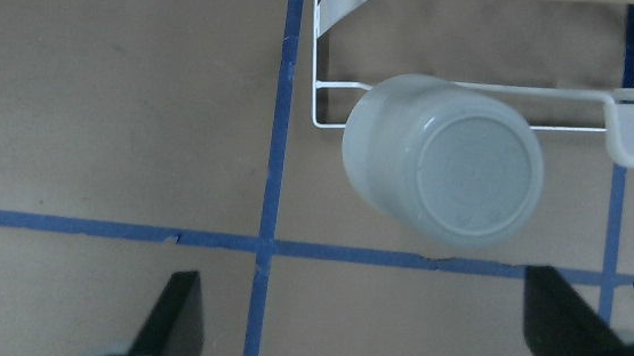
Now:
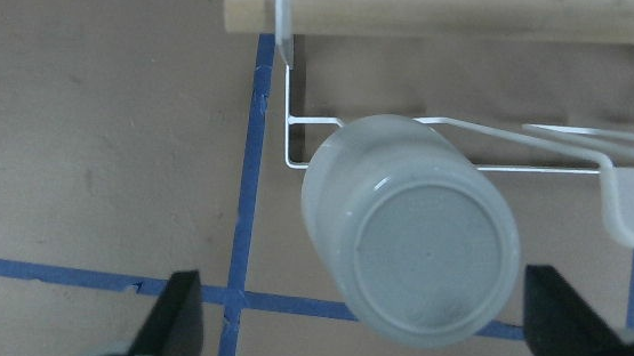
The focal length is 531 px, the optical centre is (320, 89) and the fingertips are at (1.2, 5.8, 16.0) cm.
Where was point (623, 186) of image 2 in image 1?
[622, 119]
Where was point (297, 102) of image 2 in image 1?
[322, 68]
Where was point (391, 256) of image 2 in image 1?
[445, 175]
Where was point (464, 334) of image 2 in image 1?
[501, 236]
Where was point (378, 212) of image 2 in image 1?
[436, 139]
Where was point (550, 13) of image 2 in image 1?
out of view
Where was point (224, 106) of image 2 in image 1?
[255, 73]
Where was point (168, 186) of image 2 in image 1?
[204, 146]
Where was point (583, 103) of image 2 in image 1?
[569, 69]
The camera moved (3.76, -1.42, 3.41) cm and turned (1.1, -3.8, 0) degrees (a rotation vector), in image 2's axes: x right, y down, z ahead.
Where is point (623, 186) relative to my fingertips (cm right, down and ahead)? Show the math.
Match in image 1: (622, 119)
Lens distortion: small
Without the rotation = (622, 119) rotated by (-1.1, 3.8, 0) degrees = (671, 131)
Parallax in y = 131 - 186 = -55 px
Pixels from centre = 131 - 89 = 42 px
Depth = (focal length * move down - pixels from centre * move ahead) / parallax = (531 * (-1.42) - 42 * 3.41) / (-55) = (-754.02 - 143.22) / (-55) = -897.24 / (-55) = 16.3 cm
Right of the camera = (x - centre x) * depth / focal length = (623 - 320) * 16.3 / 531 = 9.3 cm
Down from the camera = (y - centre y) * depth / focal length = (186 - 89) * 16.3 / 531 = 3.0 cm
Offset = (right, down, depth) - fingertips = (9.3, 3.0, 16.3) - (1.2, 5.8, 16.0) = (8.1, -2.8, 0.3) cm
Between the fingers? no
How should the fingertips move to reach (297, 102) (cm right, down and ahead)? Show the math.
Match in image 1: (322, 68)
Lens distortion: small
Without the rotation = (322, 68) rotated by (-1.1, 3.8, 0) degrees = (357, 78)
Parallax in x = 357 - 297 = 60 px
Pixels from centre = 357 - 320 = 37 px
Depth = (focal length * move right - pixels from centre * move ahead) / parallax = (531 * 3.76 - 37 * 3.41) / 60 = (1996.56 - 126.17) / 60 = 1870.39 / 60 = 31.2 cm
Right of the camera = (x - centre x) * depth / focal length = (297 - 320) * 31.2 / 531 = -1.4 cm
Down from the camera = (y - centre y) * depth / focal length = (102 - 89) * 31.2 / 531 = 0.8 cm
Offset = (right, down, depth) - fingertips = (-1.4, 0.8, 31.2) - (1.2, 5.8, 16.0) = (-2.6, -5.0, 15.2) cm
Between the fingers? no
